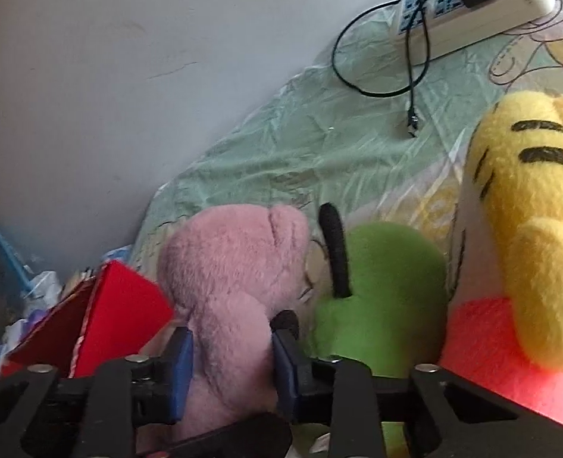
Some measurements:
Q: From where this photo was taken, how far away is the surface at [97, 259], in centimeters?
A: 99.2 centimeters
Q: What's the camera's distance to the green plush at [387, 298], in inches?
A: 7.2 inches
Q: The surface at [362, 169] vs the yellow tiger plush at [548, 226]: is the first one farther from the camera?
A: yes
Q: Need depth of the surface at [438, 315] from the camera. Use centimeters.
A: 17.7 centimeters
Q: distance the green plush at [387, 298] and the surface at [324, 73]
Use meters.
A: 0.417 meters
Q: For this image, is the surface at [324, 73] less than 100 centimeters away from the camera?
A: yes
